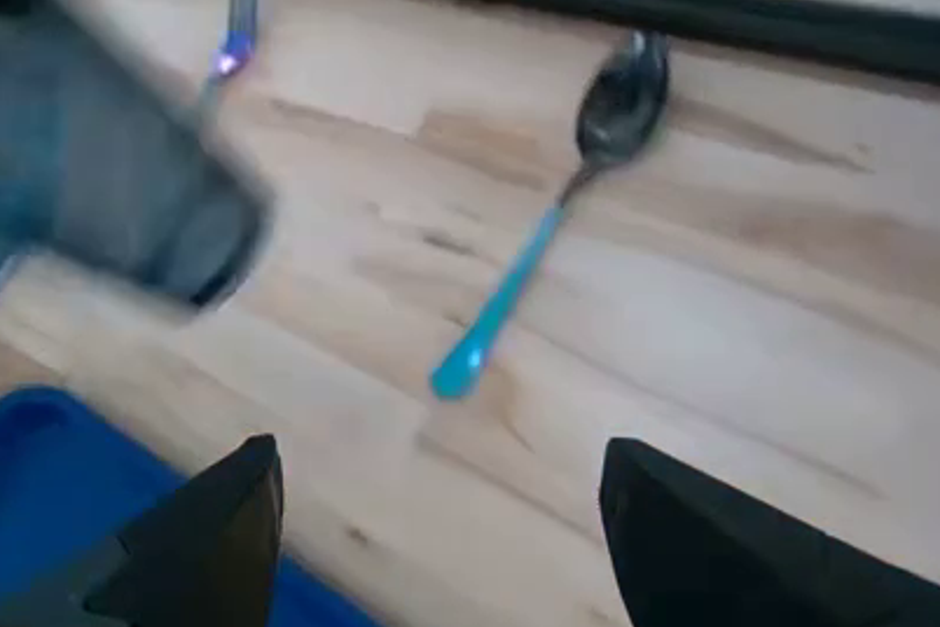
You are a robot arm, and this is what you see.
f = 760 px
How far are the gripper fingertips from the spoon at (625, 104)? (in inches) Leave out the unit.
12.6
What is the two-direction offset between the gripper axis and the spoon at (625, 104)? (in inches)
right 4.3; up 1.4
